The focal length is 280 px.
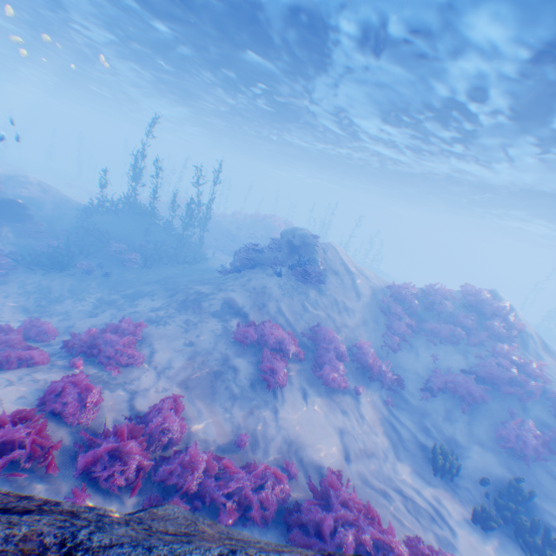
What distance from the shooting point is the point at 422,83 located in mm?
12766

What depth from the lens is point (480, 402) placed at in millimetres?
10969

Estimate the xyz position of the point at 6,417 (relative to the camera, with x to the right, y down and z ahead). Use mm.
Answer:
(-4353, 2235, 4457)

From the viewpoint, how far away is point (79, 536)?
88.1 inches

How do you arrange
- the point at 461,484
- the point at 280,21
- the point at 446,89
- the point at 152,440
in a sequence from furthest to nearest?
the point at 446,89 → the point at 280,21 → the point at 461,484 → the point at 152,440

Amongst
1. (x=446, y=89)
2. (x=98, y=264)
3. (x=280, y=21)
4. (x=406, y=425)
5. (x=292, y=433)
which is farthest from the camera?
(x=98, y=264)

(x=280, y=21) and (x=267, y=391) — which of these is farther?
(x=280, y=21)

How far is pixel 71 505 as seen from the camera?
9.20 feet

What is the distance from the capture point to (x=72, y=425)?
5.48 meters

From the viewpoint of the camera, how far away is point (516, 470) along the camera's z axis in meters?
9.07

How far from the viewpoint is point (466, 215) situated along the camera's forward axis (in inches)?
1726

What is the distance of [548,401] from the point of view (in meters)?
10.8

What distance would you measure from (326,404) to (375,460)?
7.04 feet

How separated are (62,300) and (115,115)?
5453 cm

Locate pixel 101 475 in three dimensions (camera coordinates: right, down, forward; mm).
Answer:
(-3100, 3466, 4875)

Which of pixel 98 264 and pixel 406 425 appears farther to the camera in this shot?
pixel 98 264

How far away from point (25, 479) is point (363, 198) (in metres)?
67.3

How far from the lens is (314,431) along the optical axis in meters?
8.47

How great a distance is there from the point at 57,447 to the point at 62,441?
476 mm

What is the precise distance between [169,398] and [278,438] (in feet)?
10.4

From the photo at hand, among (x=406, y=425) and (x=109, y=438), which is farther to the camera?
(x=406, y=425)

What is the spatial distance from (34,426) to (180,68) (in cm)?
2310

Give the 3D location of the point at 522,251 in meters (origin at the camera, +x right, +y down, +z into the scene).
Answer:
(64.71, -7.01, 73.56)
